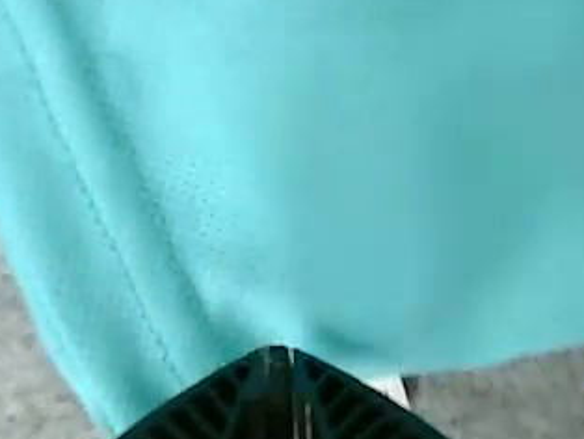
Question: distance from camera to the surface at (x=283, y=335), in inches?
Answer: That's 5.7 in.

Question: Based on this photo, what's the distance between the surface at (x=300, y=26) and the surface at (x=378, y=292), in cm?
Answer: Close to 4.7 cm.

